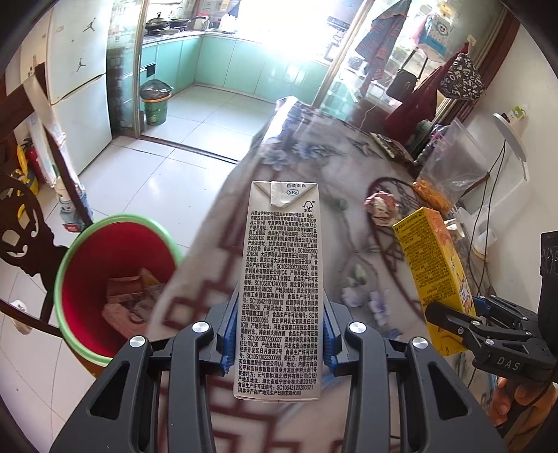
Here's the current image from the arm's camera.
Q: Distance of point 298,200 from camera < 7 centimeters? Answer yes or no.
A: no
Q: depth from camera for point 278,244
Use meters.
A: 0.099
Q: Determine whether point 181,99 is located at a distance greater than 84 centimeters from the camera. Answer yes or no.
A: yes
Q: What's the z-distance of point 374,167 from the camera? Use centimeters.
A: 50.6
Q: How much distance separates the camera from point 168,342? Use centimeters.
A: 7.2
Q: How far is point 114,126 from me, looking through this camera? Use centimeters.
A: 119.4
